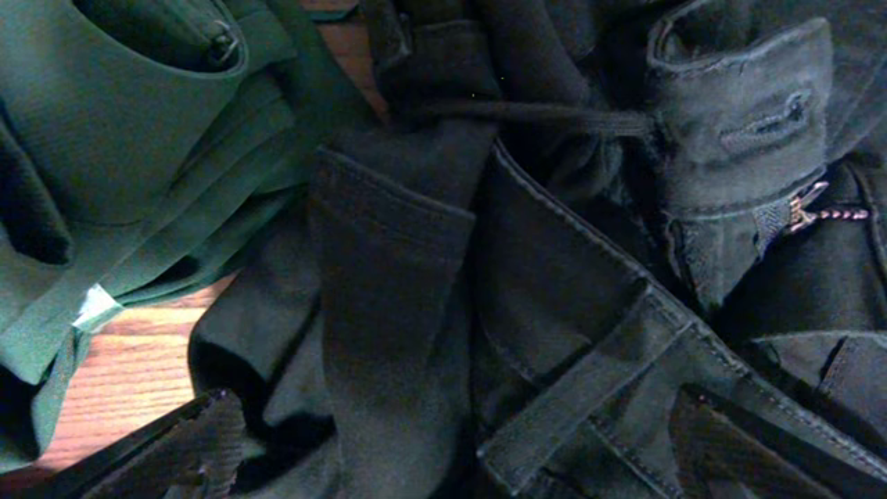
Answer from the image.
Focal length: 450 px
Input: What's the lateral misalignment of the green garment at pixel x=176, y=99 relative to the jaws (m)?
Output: 0.050 to the left
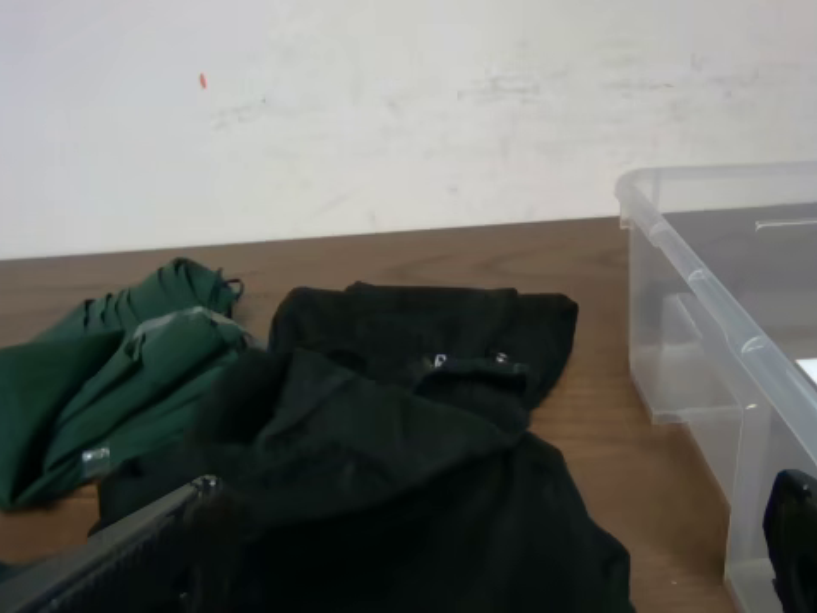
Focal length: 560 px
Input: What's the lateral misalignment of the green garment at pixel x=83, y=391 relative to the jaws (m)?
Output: 0.230 to the left
